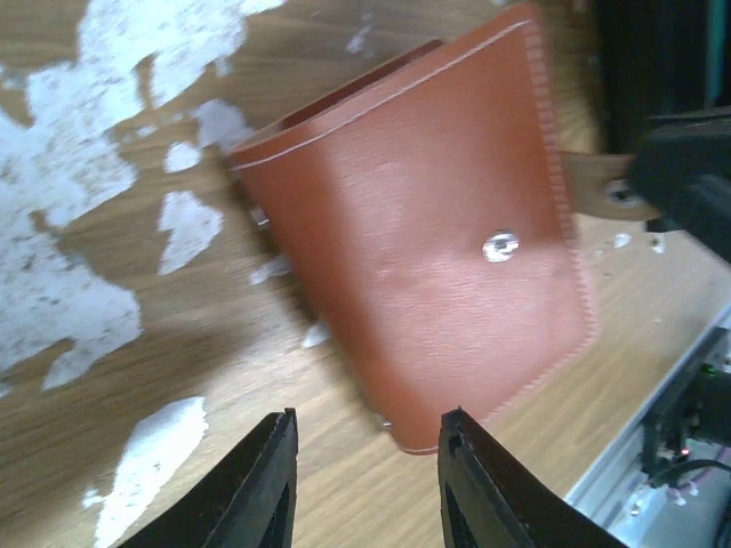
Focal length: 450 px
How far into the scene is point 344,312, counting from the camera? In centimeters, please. 11.1 cm or so.
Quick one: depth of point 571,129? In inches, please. Estimated at 8.0 in.
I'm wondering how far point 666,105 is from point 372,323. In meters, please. Looks like 0.166 m.
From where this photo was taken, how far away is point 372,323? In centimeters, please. About 11.2 cm from the camera.
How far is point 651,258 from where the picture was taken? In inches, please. 11.8 in.
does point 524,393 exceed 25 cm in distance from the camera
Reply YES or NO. NO
